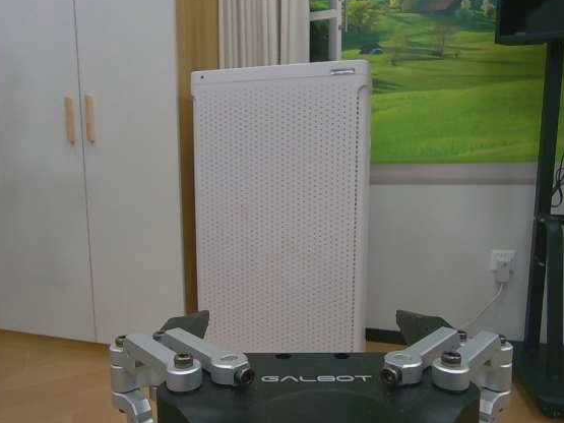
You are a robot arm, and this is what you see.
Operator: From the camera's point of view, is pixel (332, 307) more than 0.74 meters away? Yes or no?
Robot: yes
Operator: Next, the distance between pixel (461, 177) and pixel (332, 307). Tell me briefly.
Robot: As the crow flies, pixel (461, 177) to pixel (332, 307) is 0.77 meters.
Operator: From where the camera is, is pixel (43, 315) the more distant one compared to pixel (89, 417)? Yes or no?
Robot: yes
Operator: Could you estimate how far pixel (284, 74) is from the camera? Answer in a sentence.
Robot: The distance from the camera to pixel (284, 74) comes out to 1.19 meters.
